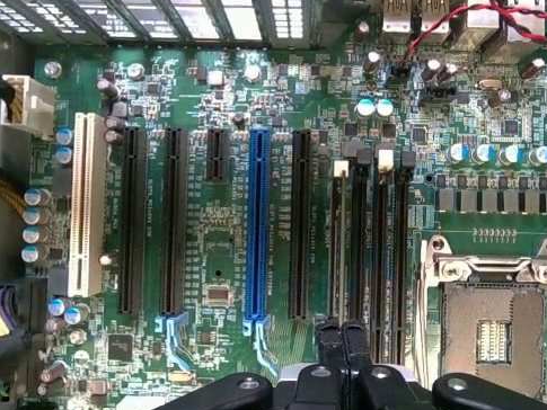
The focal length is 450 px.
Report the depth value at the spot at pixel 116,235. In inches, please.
8.8 in

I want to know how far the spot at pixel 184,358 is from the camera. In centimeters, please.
21.9 cm

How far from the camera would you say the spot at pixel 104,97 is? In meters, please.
0.227 m

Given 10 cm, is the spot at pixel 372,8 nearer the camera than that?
no

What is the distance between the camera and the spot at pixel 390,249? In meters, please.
0.212 m

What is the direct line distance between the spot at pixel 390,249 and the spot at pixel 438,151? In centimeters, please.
5.4 cm

